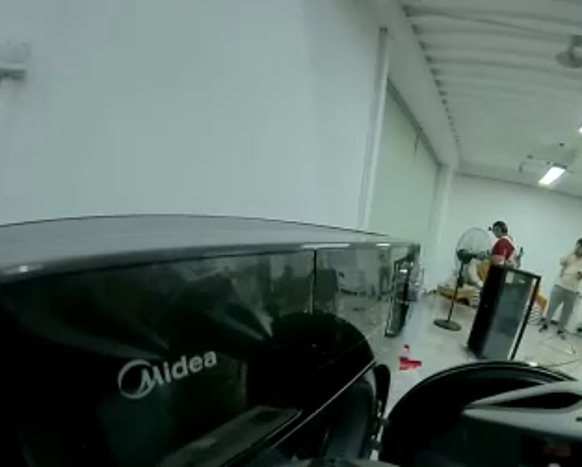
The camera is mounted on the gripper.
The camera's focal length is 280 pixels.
Which one's nearer, the dark front-loading washing machine located at x=106, y=378 or the surface at x=569, y=164?
Answer:
the dark front-loading washing machine located at x=106, y=378
How far into the scene is the surface at x=140, y=144, counting from the camera, in centimeters? Round it.
Answer:
82 cm
Is the surface at x=467, y=95 or the surface at x=452, y=352 the nearer one?
Answer:
the surface at x=452, y=352
How far is it from the dark front-loading washing machine located at x=106, y=378 over to the surface at x=467, y=95, in centimeters? Round it.
Answer:
407 cm
Which is farther away in this picture, the surface at x=313, y=259 or the surface at x=168, y=142?
Answer:
the surface at x=168, y=142
